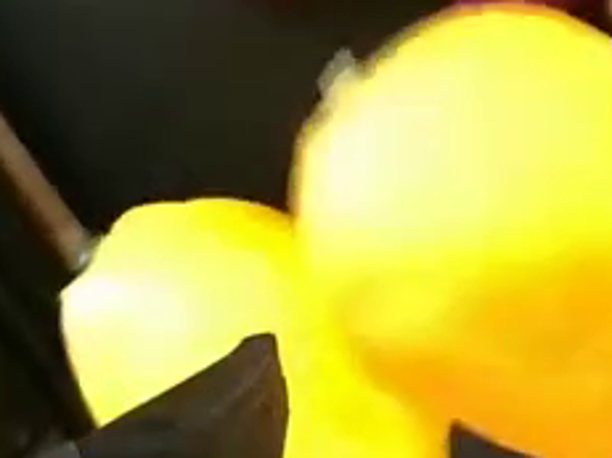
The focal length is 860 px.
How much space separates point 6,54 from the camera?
16.5 cm

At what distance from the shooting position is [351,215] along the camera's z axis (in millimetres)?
106

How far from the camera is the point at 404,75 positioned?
0.345 ft

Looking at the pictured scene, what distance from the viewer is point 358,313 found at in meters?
0.109

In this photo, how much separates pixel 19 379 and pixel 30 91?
0.174ft

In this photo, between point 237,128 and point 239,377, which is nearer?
point 239,377

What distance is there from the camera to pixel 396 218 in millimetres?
102

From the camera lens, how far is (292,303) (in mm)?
123

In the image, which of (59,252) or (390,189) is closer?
(390,189)

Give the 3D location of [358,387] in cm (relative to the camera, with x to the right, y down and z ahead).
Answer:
(0.8, 2.2, 12.1)

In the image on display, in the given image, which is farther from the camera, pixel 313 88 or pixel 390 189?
pixel 313 88

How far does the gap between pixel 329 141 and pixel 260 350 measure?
2.8cm

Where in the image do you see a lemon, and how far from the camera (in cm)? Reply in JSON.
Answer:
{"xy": [544, 244], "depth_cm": 9.6}

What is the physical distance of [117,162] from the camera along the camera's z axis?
169mm

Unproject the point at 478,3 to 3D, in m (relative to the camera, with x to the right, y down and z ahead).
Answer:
(0.024, -0.031, 0.117)

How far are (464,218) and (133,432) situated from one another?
43 mm

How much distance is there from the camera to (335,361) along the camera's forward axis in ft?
0.395

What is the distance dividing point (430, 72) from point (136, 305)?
5.7 cm
